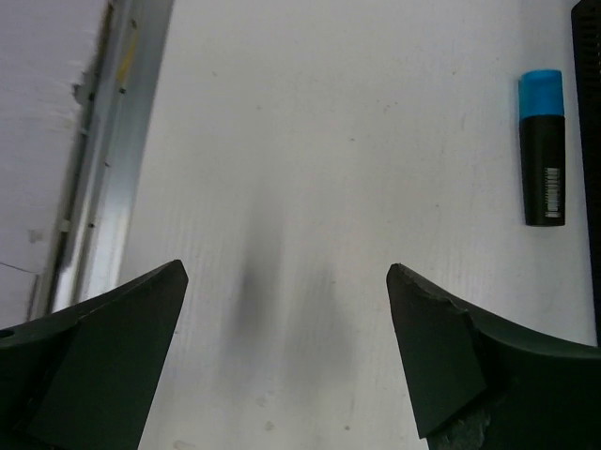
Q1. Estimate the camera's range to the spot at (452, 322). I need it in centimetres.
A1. approximately 8.7 cm

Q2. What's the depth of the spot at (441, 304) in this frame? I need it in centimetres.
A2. approximately 9.8 cm

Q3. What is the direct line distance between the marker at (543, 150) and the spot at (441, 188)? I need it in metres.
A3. approximately 0.069 m

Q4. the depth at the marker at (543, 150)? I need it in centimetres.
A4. approximately 23.9 cm

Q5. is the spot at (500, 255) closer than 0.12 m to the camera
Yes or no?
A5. no

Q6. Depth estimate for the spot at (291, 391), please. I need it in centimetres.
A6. approximately 22.7 cm

